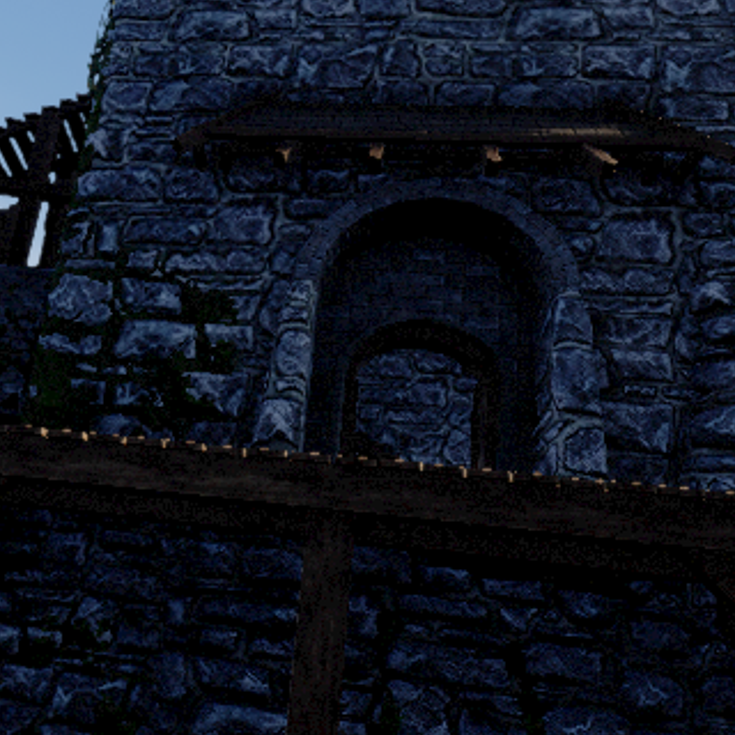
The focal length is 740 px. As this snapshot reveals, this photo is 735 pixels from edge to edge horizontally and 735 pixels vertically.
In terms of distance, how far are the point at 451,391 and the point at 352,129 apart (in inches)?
350

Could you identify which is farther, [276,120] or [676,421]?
[276,120]

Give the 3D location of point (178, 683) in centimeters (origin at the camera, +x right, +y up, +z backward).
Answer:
(-188, -315, -689)

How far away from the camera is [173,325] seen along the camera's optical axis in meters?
8.96

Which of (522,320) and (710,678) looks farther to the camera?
(522,320)

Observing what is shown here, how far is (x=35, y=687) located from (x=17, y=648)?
465 millimetres

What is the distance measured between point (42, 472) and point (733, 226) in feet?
27.1

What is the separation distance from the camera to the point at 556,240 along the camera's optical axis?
948 centimetres

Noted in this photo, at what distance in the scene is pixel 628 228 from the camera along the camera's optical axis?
9.68m

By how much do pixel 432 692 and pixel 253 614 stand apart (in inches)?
73.7

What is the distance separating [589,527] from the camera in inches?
212

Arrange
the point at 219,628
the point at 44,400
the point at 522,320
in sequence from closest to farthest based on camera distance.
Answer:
the point at 219,628 → the point at 44,400 → the point at 522,320

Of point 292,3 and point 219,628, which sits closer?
point 219,628

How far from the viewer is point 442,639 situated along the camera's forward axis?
737 cm

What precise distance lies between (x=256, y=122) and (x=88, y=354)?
12.0 feet

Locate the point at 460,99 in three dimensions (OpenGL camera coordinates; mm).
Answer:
(1116, 3473, -10334)

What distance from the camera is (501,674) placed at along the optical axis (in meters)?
7.26

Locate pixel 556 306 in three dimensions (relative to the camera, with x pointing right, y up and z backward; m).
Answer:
(2.10, 0.67, -9.18)

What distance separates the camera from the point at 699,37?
1077 cm

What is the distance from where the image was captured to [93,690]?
22.2ft

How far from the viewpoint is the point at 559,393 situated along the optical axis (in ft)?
28.5

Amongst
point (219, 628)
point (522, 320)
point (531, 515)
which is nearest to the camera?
point (531, 515)

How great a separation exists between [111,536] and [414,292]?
16.7 ft
